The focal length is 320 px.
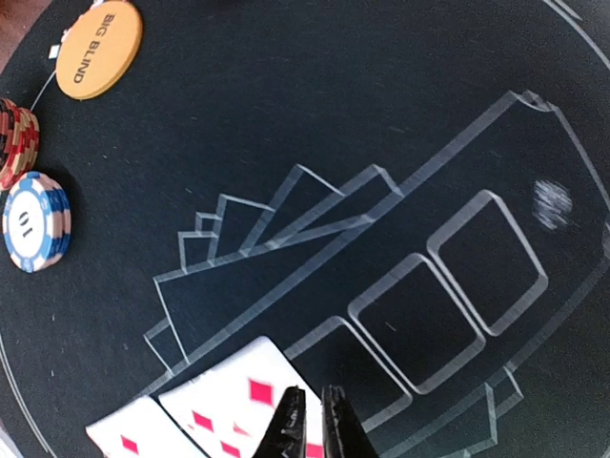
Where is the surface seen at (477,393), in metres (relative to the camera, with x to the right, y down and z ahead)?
(0.069, 0.068, 0.109)

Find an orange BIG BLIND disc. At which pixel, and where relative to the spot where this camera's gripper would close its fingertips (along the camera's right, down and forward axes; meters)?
(98, 50), offset (-0.093, -0.131, 0.013)

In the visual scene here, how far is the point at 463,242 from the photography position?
0.348 ft

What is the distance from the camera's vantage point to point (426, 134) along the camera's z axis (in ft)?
0.344

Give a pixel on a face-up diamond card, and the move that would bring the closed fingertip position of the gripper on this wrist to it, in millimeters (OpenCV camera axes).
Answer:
(243, 395), offset (-27, 10, 20)

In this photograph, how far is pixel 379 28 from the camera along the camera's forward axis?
0.340 ft

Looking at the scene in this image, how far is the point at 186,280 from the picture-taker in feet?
0.366

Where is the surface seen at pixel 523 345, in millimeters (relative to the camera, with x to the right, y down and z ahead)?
(88, 49, 107)

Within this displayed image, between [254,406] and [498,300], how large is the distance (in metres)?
0.103

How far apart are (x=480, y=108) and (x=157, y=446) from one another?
0.653 ft

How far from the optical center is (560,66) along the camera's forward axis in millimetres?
100

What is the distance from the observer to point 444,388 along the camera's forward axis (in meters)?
0.109

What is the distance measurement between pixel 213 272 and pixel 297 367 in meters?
0.046

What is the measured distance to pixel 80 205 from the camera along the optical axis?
0.112 meters

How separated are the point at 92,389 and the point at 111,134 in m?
0.118

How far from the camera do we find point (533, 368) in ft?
0.351
